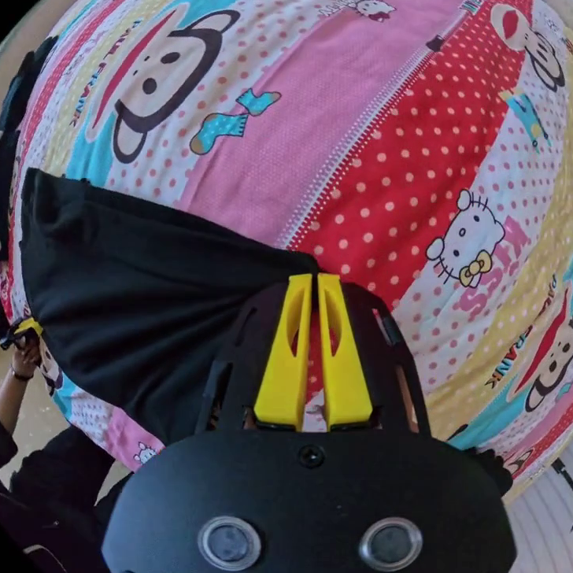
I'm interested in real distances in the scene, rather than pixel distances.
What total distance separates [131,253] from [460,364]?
322 millimetres

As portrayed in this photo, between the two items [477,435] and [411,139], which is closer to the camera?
[411,139]

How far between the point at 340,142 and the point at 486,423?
0.368 meters

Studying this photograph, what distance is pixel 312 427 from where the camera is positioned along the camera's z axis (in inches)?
7.89

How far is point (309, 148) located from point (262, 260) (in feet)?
0.299

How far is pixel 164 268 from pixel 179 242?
0.084 feet

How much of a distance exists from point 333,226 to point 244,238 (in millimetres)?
68

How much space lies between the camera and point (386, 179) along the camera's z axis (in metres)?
0.136

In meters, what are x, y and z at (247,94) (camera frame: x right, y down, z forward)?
(-0.036, -0.156, 0.139)

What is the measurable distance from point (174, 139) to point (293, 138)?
10.3 centimetres

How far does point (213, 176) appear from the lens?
15.9cm

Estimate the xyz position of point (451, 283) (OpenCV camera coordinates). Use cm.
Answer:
(13.3, -0.2, 14.7)

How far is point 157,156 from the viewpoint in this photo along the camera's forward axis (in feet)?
0.519

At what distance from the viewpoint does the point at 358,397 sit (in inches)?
2.43

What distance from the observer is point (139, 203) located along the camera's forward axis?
0.168 metres

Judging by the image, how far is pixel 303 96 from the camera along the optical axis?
13.4 cm

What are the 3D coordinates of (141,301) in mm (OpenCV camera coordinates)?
(-133, 14, 179)

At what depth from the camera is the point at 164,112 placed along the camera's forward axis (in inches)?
5.68

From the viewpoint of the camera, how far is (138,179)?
6.56 inches
